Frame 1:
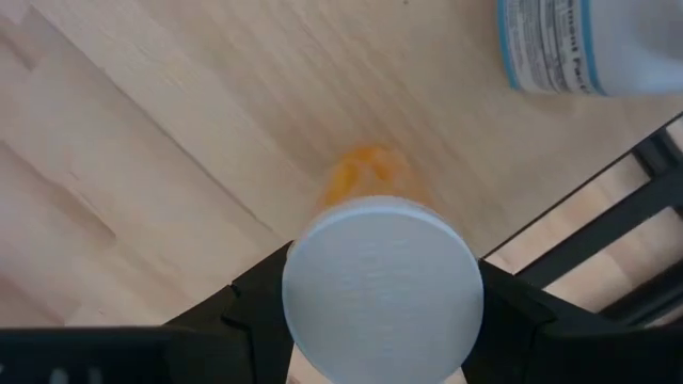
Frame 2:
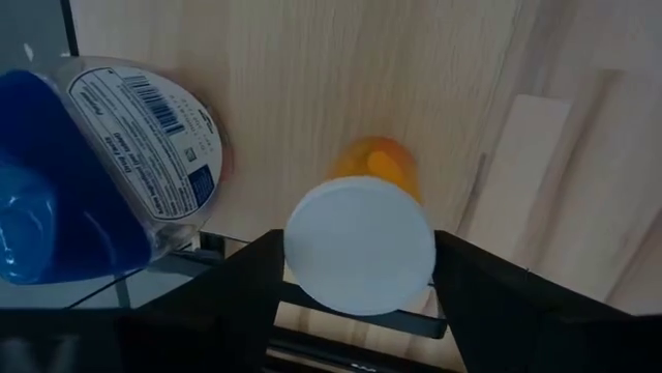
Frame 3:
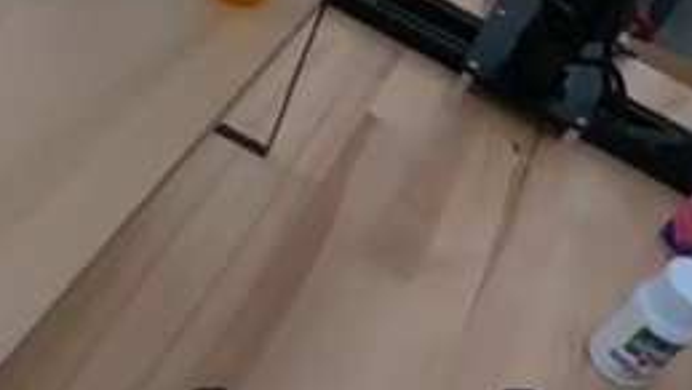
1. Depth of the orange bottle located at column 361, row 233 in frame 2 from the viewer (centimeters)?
9.1
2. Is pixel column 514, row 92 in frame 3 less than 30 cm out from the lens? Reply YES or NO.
NO
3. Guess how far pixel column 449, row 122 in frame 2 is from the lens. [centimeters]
14.2
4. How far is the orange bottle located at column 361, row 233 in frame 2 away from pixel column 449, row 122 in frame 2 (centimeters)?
7.7
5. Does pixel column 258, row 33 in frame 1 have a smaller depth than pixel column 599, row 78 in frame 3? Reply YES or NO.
YES
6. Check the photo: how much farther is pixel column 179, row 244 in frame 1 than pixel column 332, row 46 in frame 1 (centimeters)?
19.6
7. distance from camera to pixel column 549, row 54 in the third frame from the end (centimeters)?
10.0
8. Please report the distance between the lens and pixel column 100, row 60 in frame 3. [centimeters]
43.9
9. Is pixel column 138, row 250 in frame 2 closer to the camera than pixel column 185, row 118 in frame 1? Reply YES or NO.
YES
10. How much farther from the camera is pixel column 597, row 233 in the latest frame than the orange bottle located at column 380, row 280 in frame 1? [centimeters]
65.1
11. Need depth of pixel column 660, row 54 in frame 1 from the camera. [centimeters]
7.2
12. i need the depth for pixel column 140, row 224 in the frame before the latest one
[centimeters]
10.6
